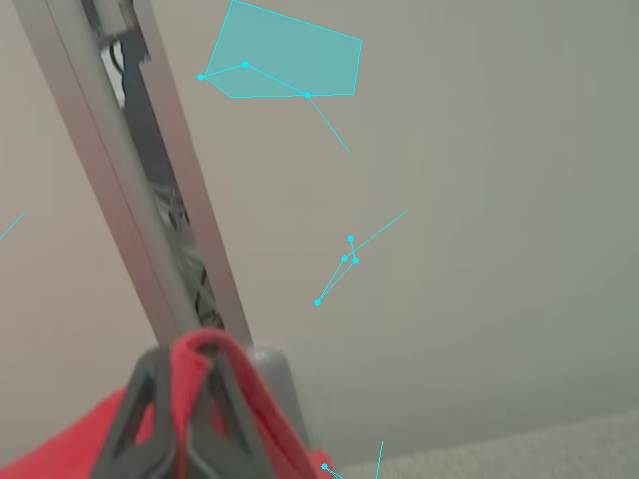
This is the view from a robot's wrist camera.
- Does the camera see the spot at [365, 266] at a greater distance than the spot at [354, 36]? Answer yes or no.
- yes
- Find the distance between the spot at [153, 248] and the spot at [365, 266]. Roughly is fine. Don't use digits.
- one hundred forty-seven millimetres
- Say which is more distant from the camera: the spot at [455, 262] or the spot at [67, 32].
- the spot at [455, 262]
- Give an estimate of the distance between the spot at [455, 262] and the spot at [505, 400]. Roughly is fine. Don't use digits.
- one hundred twenty-nine millimetres
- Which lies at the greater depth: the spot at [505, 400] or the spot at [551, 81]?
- the spot at [505, 400]
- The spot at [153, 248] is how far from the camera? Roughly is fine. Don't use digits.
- four hundred four millimetres
